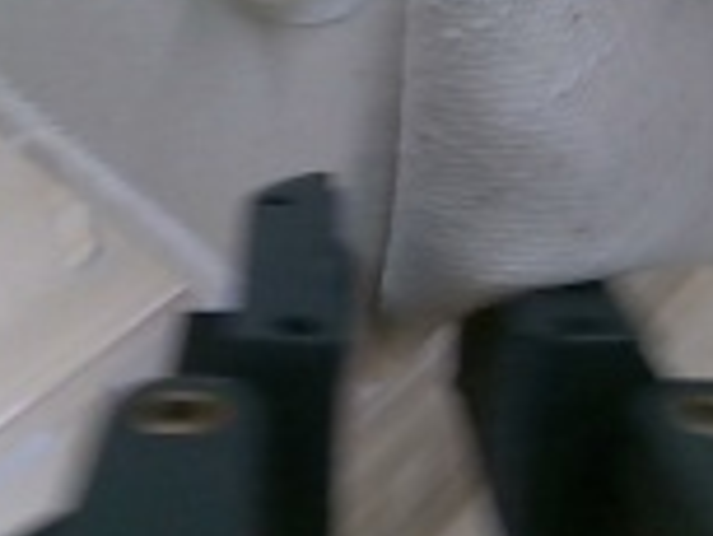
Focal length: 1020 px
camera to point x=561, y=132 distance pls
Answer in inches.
3.5
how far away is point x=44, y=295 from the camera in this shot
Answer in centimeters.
22.8
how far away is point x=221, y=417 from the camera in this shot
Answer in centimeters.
7.7
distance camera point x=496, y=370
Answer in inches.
3.6
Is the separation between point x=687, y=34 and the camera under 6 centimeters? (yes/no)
no
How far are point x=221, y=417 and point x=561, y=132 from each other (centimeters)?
3.9
